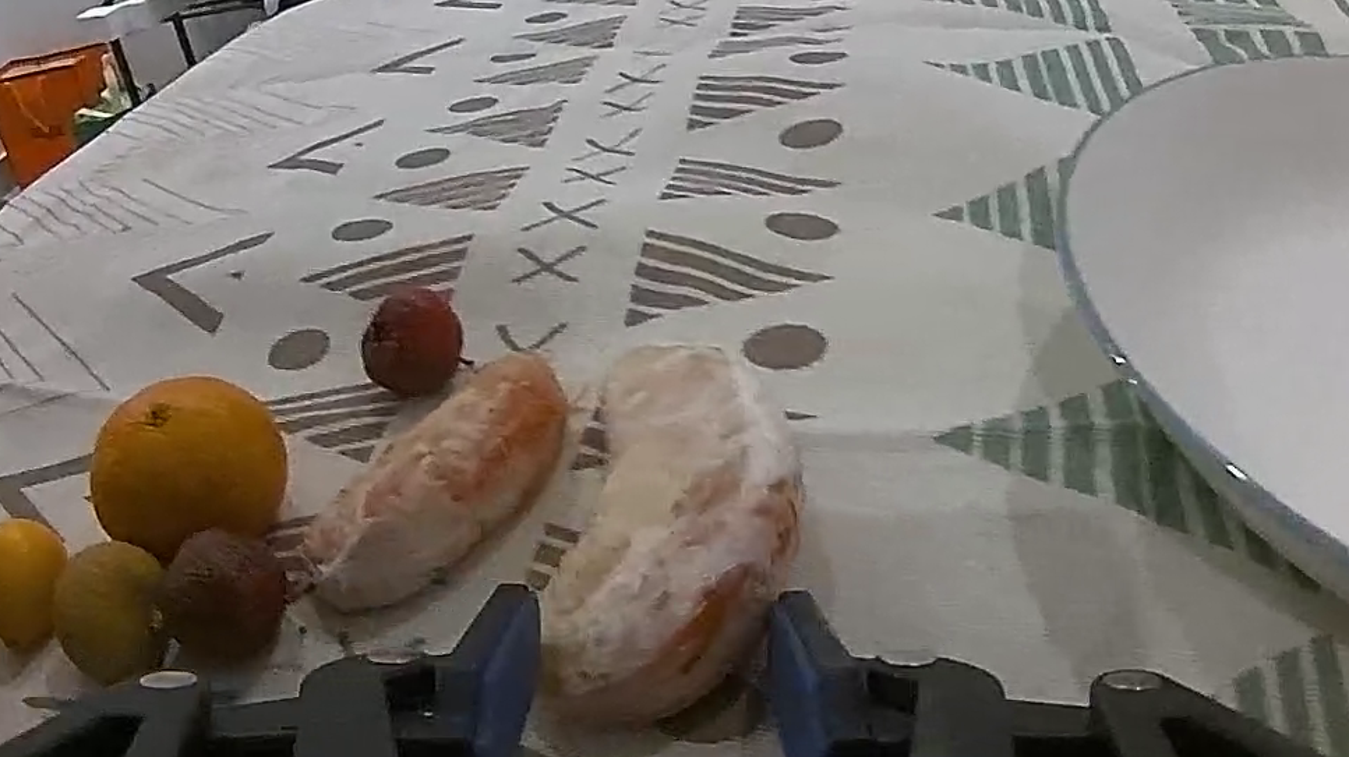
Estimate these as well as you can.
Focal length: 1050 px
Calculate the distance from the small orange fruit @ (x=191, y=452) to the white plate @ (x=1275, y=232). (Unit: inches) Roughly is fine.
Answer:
10 in.
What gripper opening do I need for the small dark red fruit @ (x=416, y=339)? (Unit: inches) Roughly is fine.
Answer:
1 in.
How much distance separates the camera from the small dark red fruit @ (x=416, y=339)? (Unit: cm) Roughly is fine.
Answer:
23 cm.
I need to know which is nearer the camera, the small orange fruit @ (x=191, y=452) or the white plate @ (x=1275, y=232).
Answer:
The small orange fruit.
